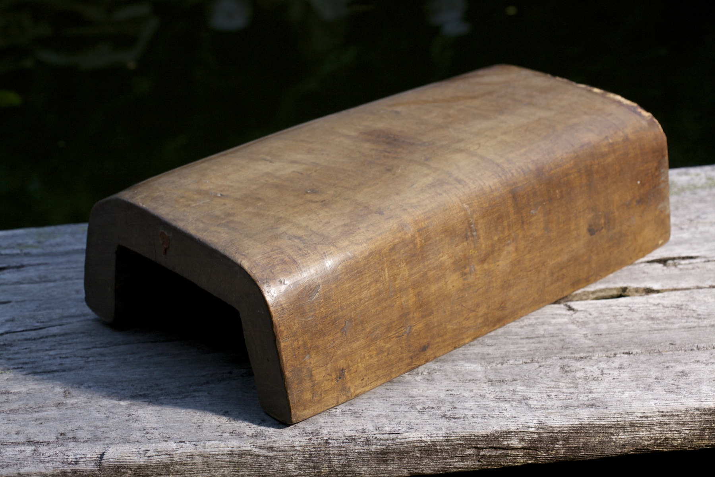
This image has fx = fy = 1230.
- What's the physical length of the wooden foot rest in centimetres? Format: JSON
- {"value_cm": 35}
